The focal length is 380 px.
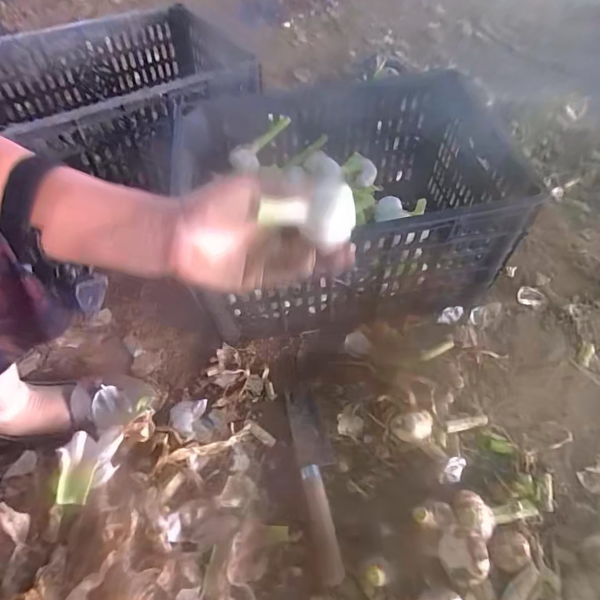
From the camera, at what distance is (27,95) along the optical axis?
720 millimetres

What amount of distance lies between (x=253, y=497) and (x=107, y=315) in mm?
372

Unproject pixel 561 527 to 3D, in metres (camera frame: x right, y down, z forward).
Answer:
(0.313, 0.272, 0.455)

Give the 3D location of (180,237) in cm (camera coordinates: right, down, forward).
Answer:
(-8.4, -4.4, 26.8)

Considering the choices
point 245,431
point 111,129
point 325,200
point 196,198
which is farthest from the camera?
point 111,129

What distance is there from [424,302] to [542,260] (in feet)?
0.91

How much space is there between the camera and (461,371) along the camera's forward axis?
21.75 inches

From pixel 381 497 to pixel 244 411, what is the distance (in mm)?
214

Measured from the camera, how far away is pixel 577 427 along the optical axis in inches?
20.25

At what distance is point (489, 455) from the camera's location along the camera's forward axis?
49.4cm

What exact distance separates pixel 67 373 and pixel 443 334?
565mm

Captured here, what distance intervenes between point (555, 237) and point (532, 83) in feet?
2.85

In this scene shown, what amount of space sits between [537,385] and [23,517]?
2.171ft

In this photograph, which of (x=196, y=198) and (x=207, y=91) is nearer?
(x=196, y=198)

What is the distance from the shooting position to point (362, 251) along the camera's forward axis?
1.549ft

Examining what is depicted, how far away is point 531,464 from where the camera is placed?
484mm

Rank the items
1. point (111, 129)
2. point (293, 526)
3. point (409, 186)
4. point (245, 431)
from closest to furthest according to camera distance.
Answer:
point (293, 526)
point (245, 431)
point (111, 129)
point (409, 186)

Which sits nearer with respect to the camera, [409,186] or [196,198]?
[196,198]

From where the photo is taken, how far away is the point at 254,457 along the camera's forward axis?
1.679ft

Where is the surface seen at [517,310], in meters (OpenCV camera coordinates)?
(0.348, 0.016, 0.611)

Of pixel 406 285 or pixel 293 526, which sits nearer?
pixel 293 526

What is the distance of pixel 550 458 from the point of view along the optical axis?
1.620 feet

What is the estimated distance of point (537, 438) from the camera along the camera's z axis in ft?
1.66
